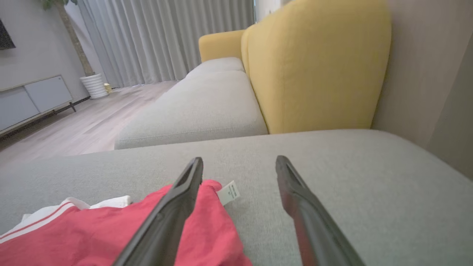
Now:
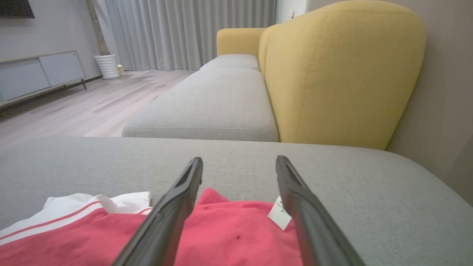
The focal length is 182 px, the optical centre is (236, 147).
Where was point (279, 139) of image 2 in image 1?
[268, 132]
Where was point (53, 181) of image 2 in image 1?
[50, 198]
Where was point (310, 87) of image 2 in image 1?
[288, 77]
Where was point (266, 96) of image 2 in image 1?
[251, 94]
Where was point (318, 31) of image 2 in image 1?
[288, 24]
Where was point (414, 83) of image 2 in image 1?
[386, 61]
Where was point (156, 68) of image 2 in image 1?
[143, 82]
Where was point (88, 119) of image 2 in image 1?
[81, 140]
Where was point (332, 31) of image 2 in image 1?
[300, 22]
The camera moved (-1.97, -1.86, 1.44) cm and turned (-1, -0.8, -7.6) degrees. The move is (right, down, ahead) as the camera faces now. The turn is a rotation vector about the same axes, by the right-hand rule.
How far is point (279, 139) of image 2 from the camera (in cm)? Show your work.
Same point in image 1: (268, 132)
Lens distortion: small
Without the rotation = (268, 132) rotated by (1, 0.8, 7.6) degrees = (273, 133)
Shift in x = 273 - 279 = -6 px, too small to triangulate
Depth by eye ≈ 66.5 cm
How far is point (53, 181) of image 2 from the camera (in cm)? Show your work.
Same point in image 1: (50, 198)
Lens distortion: too large to triangulate
Depth by eye ≈ 31.7 cm
